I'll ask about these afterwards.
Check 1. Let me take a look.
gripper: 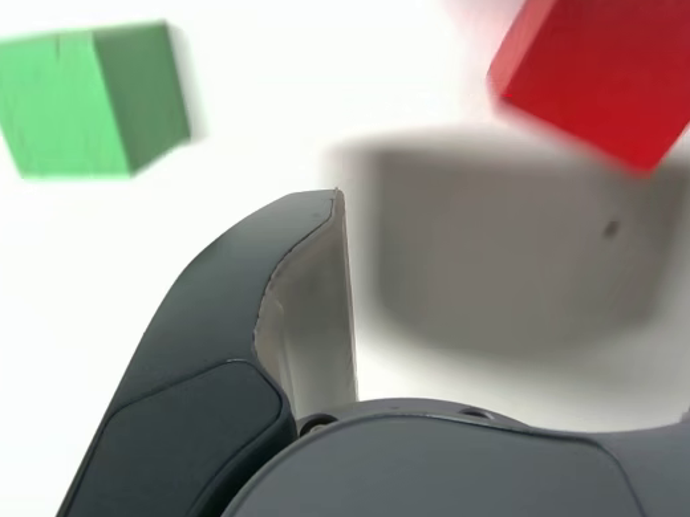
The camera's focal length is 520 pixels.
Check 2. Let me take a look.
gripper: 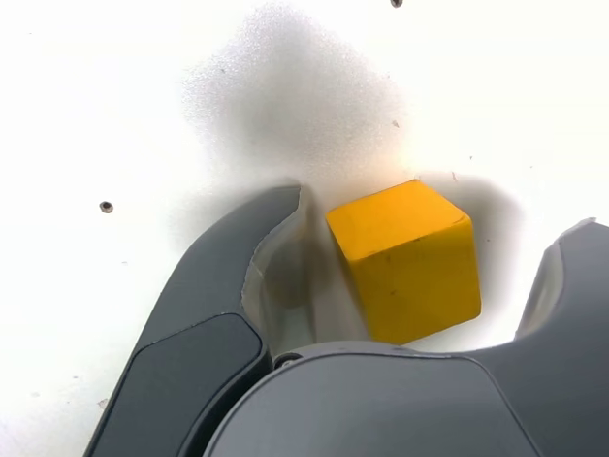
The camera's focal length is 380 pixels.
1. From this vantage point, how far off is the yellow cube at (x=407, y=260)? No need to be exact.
12 cm
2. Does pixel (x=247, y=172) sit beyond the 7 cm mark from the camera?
yes
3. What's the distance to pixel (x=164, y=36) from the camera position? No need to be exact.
12 cm
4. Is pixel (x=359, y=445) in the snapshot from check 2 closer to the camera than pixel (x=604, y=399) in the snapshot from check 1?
yes
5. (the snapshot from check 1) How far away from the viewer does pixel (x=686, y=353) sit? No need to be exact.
19 cm
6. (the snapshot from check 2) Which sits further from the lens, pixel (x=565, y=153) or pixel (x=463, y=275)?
pixel (x=565, y=153)
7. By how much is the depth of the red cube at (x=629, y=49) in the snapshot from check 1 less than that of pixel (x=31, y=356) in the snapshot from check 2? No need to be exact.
5 cm
